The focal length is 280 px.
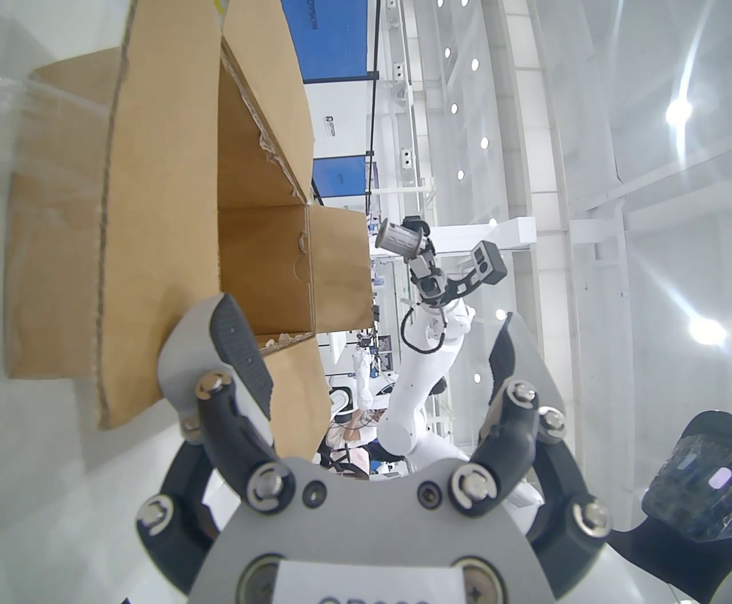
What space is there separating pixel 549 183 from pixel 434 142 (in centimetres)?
295.9

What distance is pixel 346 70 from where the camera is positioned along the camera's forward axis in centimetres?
242.7

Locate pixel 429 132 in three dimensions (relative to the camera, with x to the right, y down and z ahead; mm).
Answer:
(1329, -3982, 6319)

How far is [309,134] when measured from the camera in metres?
0.44

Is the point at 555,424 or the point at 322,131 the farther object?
the point at 322,131

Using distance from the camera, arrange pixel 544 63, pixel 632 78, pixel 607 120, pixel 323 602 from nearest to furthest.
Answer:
pixel 323 602
pixel 632 78
pixel 607 120
pixel 544 63

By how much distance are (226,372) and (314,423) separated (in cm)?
28.6

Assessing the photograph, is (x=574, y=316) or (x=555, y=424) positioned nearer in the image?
(x=555, y=424)

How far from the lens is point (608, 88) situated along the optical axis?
349.5cm

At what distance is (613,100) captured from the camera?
345.5 cm

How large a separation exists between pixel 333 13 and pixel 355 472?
157.19 inches

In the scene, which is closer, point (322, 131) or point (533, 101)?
point (322, 131)

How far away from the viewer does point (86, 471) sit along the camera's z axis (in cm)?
21.4

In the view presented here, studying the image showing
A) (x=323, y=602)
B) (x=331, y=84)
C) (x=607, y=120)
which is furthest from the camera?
(x=607, y=120)

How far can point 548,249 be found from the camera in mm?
4585

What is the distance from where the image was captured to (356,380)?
1962mm

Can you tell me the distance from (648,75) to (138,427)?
5.42m

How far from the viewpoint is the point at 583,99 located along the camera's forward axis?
3.90m

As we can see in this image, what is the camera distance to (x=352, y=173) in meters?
4.03

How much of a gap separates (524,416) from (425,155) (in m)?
7.32

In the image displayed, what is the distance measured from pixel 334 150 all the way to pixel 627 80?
4028 mm

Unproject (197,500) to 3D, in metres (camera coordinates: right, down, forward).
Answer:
(-0.050, 0.057, 0.074)

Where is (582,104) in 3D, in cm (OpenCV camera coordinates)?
(324.2, -305.7, 394.3)
